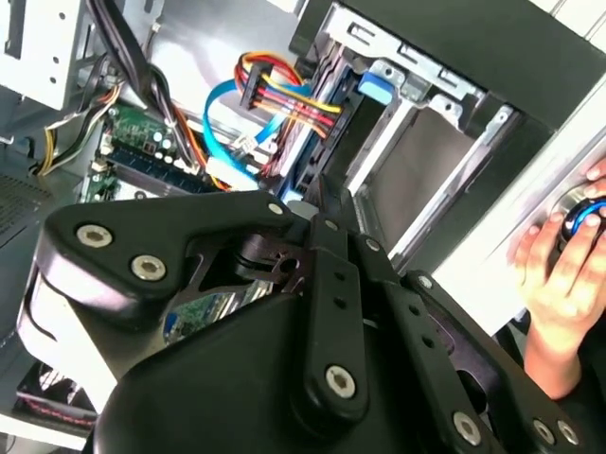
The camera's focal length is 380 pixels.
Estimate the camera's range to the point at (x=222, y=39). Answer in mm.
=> 314 mm
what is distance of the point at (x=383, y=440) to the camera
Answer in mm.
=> 66 mm
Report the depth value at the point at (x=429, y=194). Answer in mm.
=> 255 mm
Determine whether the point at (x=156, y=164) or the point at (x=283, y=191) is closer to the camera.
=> the point at (x=283, y=191)
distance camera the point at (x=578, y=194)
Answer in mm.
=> 379 mm
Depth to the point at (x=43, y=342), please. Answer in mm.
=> 76 mm
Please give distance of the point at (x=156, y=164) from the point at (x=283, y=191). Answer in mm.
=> 179 mm
